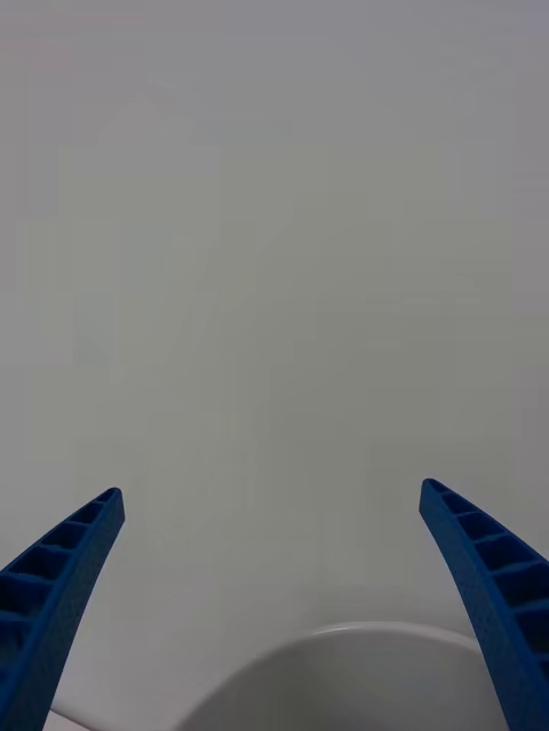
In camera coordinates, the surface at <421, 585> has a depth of 23.2 cm.
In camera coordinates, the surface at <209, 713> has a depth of 21.1 cm.
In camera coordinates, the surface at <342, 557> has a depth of 25.0 cm.
